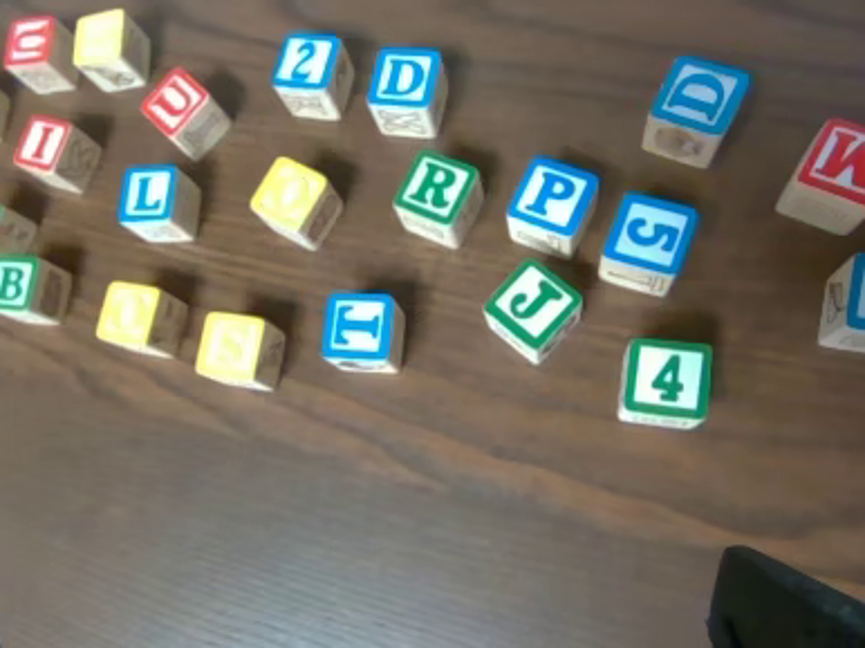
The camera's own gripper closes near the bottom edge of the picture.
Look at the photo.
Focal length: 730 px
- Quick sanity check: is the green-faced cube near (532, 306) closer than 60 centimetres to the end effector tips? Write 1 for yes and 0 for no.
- 1
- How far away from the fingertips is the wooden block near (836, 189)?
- roughly 28.7 centimetres
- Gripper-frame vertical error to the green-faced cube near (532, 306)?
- 3.2 centimetres down
